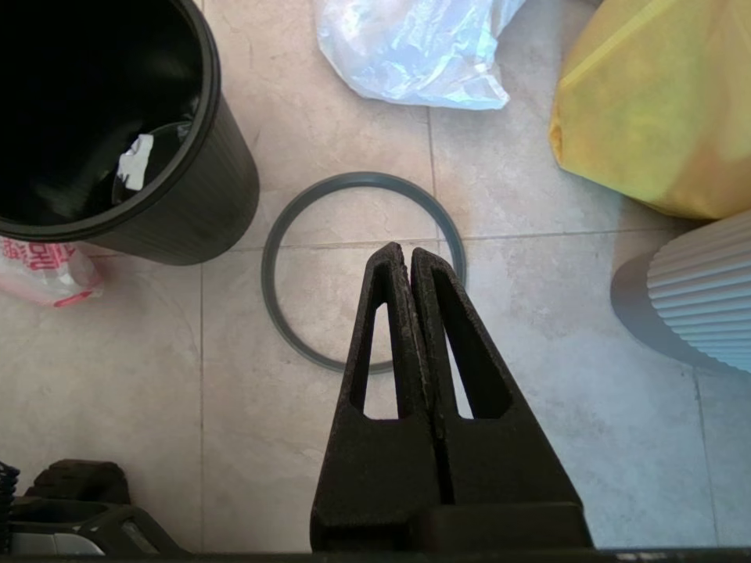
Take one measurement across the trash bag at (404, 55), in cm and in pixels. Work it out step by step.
Physical span ≈ 20.7 cm
Opposite edges: (325, 55), (494, 55)
Apparent span = 494 - 325 = 169 px
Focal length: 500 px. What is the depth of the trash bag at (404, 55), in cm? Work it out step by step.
Depth = focal length * physical span / apparent span = 500 * 20.7 / 169 = 61.2 cm
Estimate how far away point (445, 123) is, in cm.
65.5
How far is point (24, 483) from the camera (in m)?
0.61
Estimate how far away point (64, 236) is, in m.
0.38
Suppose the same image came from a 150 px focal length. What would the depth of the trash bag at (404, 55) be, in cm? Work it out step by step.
Depth = focal length * physical span / apparent span = 150 * 20.7 / 169 = 18.4 cm
